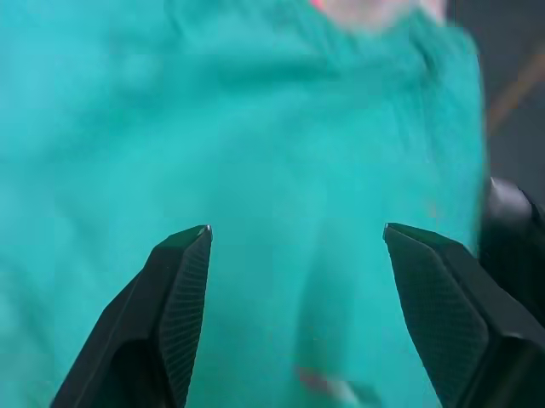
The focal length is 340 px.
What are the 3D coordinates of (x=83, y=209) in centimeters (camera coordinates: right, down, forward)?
(-8.4, 0.2, 14.8)

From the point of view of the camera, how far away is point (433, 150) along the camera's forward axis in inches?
7.83

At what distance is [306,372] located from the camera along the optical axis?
123 mm

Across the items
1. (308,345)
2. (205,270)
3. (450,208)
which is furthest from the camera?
(450,208)

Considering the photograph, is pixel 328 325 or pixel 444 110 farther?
pixel 444 110

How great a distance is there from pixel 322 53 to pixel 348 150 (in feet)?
0.27

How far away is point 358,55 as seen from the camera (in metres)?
0.23

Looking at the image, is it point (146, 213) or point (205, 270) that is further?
point (146, 213)

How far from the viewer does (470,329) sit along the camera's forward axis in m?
0.06

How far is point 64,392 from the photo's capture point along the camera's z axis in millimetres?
54

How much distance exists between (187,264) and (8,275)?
0.325 ft

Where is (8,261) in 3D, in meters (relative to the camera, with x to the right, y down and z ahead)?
(-0.105, 0.022, 0.132)

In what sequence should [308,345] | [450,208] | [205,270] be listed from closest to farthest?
[205,270], [308,345], [450,208]

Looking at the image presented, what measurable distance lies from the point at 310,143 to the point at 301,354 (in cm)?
11.0

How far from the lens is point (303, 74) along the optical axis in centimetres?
21.6

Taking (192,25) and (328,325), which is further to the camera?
(192,25)

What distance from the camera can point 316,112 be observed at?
0.20 meters

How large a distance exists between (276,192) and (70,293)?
9.7 centimetres

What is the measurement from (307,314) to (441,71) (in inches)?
7.60

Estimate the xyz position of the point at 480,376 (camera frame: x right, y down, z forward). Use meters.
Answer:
(0.039, 0.032, 0.062)

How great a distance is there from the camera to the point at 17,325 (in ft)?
0.40

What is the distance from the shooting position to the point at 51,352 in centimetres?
11.8
